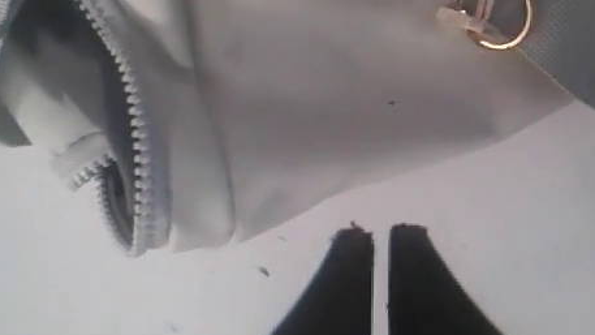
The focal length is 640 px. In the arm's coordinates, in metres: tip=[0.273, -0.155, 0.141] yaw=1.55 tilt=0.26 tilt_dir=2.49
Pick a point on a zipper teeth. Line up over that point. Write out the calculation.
Zipper teeth: pixel (91, 8)
Going straight down, the gripper lands at: (324, 137)
Gap right in the picture: about -0.072 m
Gap up in the picture: about 0.047 m
Picture right, in the arm's axes = (cos(yaw), sin(yaw)) = (cos(1.55), sin(1.55)) = (0.021, 1.000)
Picture up, in the arm's axes = (-sin(yaw), cos(yaw)) = (-1.000, 0.021)
Move = gap right * picture right + gap up * picture up = -0.072 * (0.021, 1.000) + 0.047 * (-1.000, 0.021) = (-0.049, -0.071) m
Target = tip + move = (0.273, -0.155) + (-0.049, -0.071) = (0.224, -0.226) m
Distance to move = sqrt((-0.049)^2 + (-0.071)^2) = 0.086 m
Lined up before moving (within 0.02 m)? 0.086 >= 0.02, so no
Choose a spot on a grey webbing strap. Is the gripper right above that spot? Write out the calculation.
Grey webbing strap: pixel (581, 43)
Going straight down, the gripper lands at: (324, 137)
Gap right in the picture: about 0.097 m
Gap up in the picture: about 0.033 m
Picture right, in the arm's axes = (cos(yaw), sin(yaw)) = (cos(1.55), sin(1.55)) = (0.021, 1.000)
Picture up, in the arm's axes = (-sin(yaw), cos(yaw)) = (-1.000, 0.021)
Move = gap right * picture right + gap up * picture up = 0.097 * (0.021, 1.000) + 0.033 * (-1.000, 0.021) = (-0.031, 0.098) m
Target = tip + move = (0.273, -0.155) + (-0.031, 0.098) = (0.242, -0.057) m
Distance to move = sqrt((-0.031)^2 + 0.098^2) = 0.103 m
Lined up (within 0.02 m)? 0.103 >= 0.02, so no
